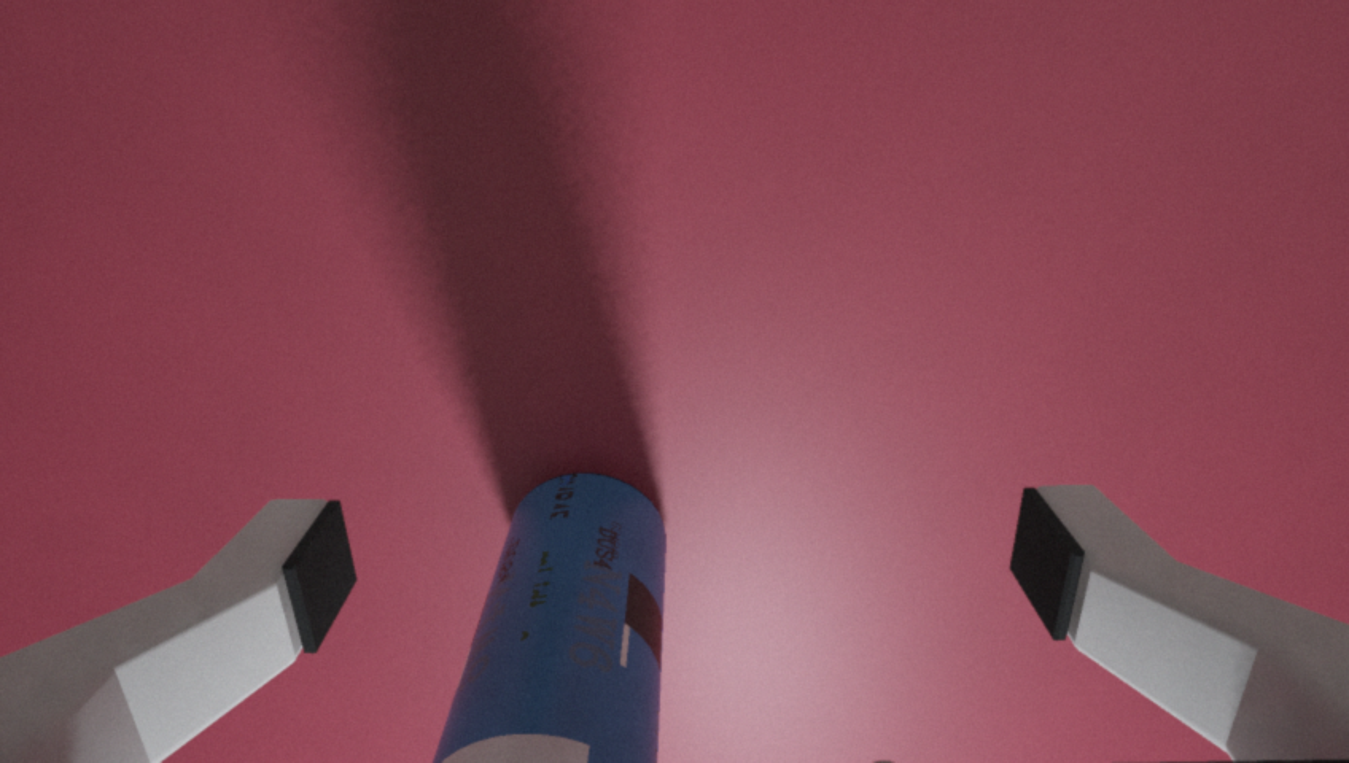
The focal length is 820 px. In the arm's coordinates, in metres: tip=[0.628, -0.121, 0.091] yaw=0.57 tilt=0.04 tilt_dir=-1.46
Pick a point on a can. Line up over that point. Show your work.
Can: pixel (568, 633)
Spot straight below the gripper: (685, 271)
Gap right in the picture ≈ -0.029 m
Gap up in the picture ≈ -0.067 m
Picture right, in the arm's axes = (cos(yaw), sin(yaw)) = (cos(0.57), sin(0.57)) = (0.842, 0.540)
Picture up, in the arm's axes = (-sin(yaw), cos(yaw)) = (-0.540, 0.842)
Move = gap right · picture right + gap up · picture up = -0.029 · (0.842, 0.540) + (-0.067) · (-0.540, 0.842) = (0.012, -0.072) m
Target = tip + move = (0.628, -0.121) + (0.012, -0.072) = (0.640, -0.193) m
Distance to move = √(0.012² + (-0.072)²) = 0.073 m
Lined up already (within 0.02 m)? 0.073 ≥ 0.02, so no
